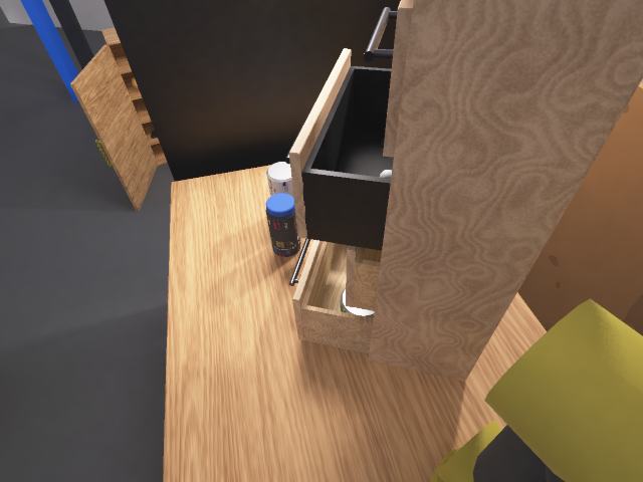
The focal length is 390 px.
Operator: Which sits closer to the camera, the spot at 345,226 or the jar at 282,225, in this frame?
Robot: The spot at 345,226.
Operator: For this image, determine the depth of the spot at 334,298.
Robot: Approx. 78.3 centimetres.
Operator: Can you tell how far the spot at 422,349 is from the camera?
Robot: Approx. 62.7 centimetres.
